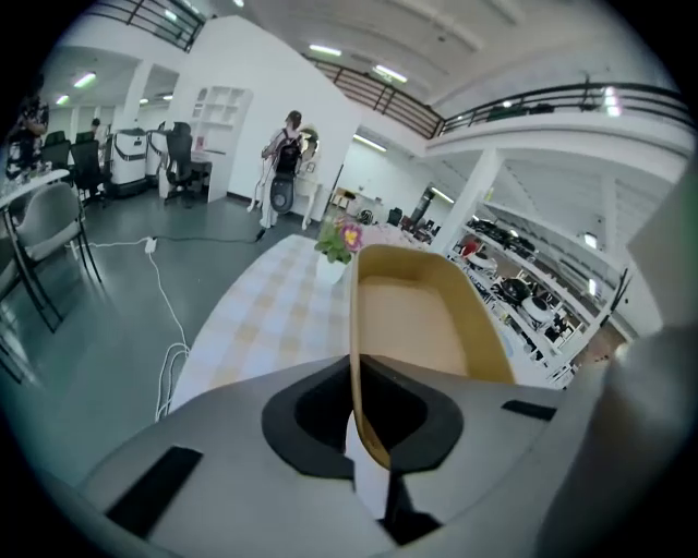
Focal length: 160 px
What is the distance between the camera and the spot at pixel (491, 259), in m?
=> about 1.621 m
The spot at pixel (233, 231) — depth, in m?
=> about 1.645 m
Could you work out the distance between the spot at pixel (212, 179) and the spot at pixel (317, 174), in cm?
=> about 166.2 cm
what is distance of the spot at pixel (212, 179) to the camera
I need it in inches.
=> about 71.4 in
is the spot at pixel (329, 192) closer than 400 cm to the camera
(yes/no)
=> yes
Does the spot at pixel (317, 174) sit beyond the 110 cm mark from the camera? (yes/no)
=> yes
